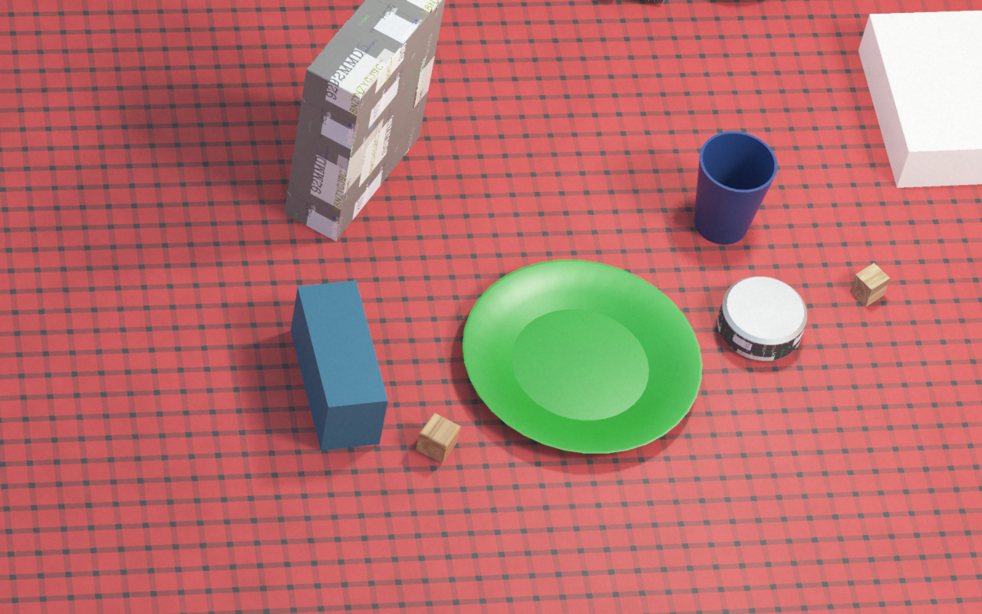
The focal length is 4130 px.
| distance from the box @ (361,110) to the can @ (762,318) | 0.45 m |
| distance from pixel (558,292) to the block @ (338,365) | 0.28 m |
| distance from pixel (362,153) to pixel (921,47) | 0.64 m |
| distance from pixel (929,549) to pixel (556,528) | 0.36 m |
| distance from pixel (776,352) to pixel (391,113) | 0.44 m |
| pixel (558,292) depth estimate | 4.07 m |
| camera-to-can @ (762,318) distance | 4.05 m |
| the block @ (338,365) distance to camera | 3.90 m |
